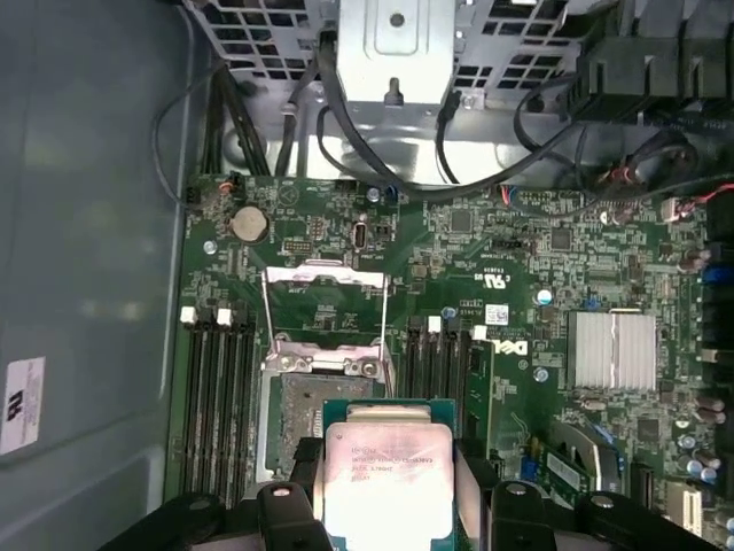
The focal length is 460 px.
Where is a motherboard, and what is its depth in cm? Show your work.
Position in the image: (327, 289)
Endpoints: (177, 334), (701, 370)
Apparent size = √((701 - 177)² + (370 - 334)²) = 525 px
Actual size ≈ 30.0 cm
Depth = focal length × actual size / apparent size = 460 × 30.0 / 525 = 26.3 cm
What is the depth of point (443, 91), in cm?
18.8
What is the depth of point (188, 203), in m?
0.253
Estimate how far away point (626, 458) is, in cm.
25.3
